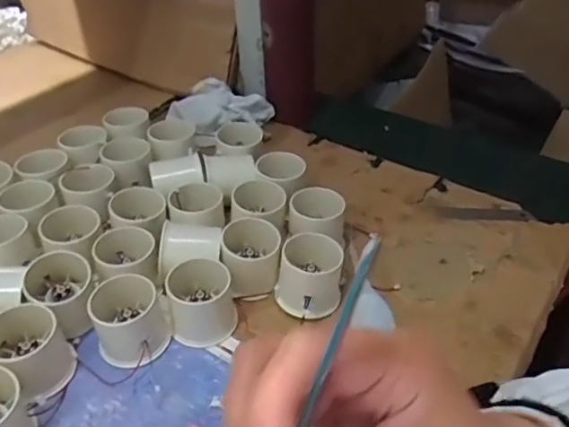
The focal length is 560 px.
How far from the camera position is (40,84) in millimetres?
808

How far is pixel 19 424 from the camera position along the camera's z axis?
388mm

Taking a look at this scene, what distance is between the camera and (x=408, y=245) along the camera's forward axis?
54.2 cm

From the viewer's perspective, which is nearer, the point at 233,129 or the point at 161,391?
the point at 161,391

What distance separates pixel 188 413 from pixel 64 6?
0.667 meters

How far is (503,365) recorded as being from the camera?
437 millimetres

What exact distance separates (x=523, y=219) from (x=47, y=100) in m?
0.629

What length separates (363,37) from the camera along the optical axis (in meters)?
1.238

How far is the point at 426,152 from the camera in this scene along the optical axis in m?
0.693

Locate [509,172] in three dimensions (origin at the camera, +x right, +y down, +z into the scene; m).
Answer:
(0.259, -0.047, 0.645)

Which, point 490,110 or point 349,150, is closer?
point 349,150

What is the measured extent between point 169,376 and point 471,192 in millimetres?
369

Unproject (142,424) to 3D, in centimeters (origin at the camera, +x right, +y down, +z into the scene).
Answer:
(-10.2, 15.1, 39.9)

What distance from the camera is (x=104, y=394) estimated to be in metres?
0.416

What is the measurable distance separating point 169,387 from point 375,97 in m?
0.787

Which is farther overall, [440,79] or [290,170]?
[440,79]

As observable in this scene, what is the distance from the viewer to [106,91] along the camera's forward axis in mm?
783

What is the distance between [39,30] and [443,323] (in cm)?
77.0

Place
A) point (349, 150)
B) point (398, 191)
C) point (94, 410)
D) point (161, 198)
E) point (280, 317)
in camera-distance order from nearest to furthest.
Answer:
point (94, 410) < point (280, 317) < point (161, 198) < point (398, 191) < point (349, 150)

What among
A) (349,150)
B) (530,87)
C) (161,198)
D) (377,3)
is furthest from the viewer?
(530,87)

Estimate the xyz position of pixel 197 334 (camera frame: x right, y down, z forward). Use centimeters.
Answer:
(-7.0, 9.8, 45.5)

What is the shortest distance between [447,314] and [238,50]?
0.433 meters

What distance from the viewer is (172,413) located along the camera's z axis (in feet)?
1.325
